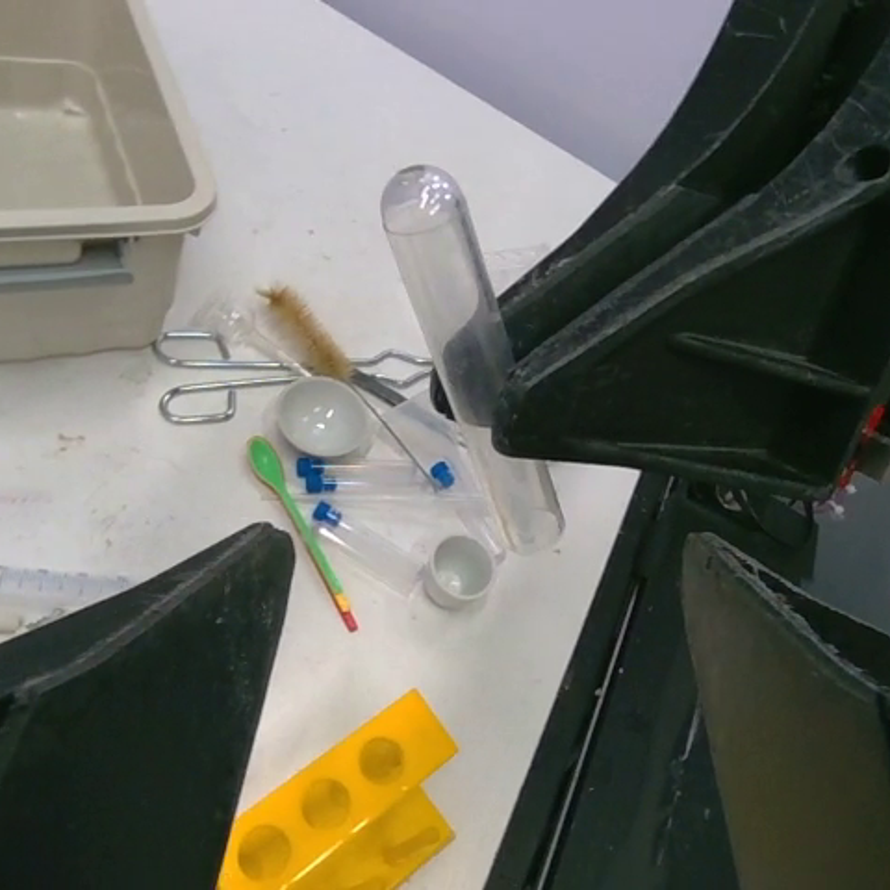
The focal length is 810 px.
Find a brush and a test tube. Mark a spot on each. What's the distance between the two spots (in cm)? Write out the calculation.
Brush: at (297, 323), depth ≈ 58.3 cm
Test tube: at (429, 227), depth ≈ 10.9 cm
Gap across the image ≈ 15.7 cm
Depth gap = 58.3 − 10.9 = 47.4 cm
Distance = √(gap across the image² + depth gap²) = √(15.7² + 47.4²) = 49.9 cm
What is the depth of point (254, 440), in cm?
53.5
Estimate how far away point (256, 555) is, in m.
0.130
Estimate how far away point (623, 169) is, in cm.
90.4
